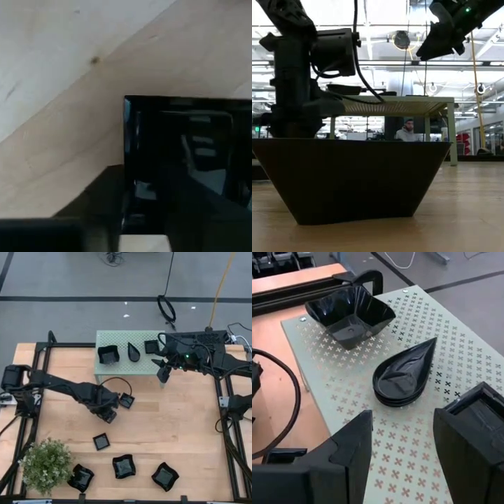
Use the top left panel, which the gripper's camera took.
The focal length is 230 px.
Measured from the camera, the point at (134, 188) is 9.1 cm away.
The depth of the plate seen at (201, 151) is 9.0 cm.
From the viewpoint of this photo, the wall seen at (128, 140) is 8.9 cm away.
